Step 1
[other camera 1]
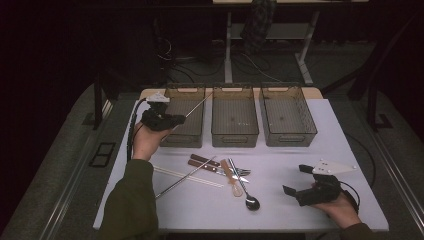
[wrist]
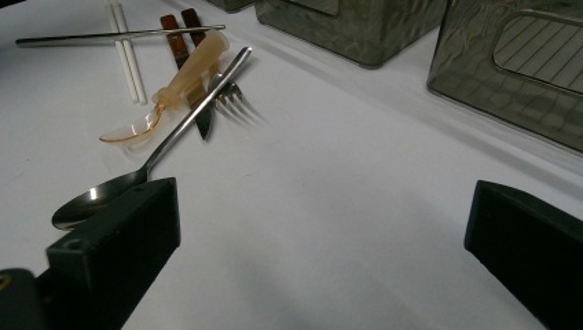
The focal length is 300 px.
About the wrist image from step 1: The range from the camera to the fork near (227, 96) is 22.3 cm.
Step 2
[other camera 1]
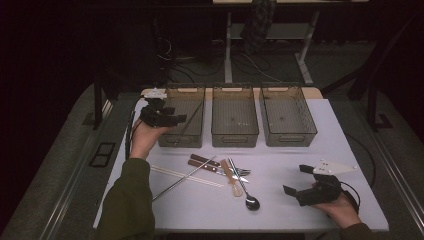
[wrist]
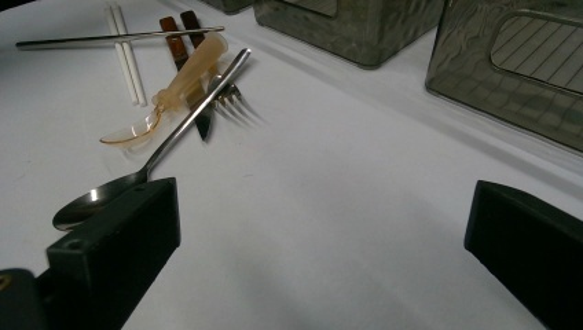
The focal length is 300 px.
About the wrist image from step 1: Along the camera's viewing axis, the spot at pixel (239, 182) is 17.2 cm out.
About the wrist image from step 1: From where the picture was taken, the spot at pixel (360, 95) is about 21.1 cm away.
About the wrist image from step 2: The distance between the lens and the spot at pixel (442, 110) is 19.3 cm.
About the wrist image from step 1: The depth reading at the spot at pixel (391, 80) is 21.8 cm.
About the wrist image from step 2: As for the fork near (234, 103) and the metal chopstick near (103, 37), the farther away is the metal chopstick.
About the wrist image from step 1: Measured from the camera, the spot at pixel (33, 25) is 36.5 cm away.
